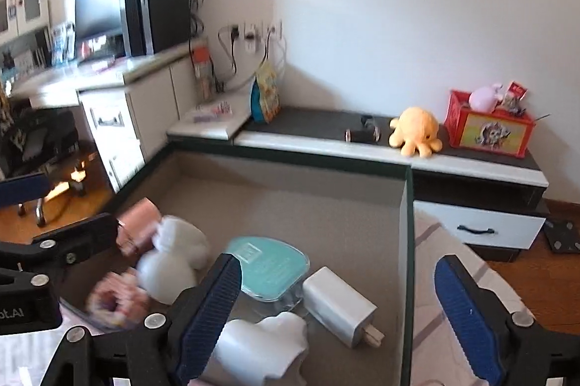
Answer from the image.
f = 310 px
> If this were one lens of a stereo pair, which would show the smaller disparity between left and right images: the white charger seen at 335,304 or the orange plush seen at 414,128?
The orange plush
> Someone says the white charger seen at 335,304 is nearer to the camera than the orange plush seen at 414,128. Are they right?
Yes
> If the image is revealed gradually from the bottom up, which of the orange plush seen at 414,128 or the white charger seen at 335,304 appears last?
The orange plush
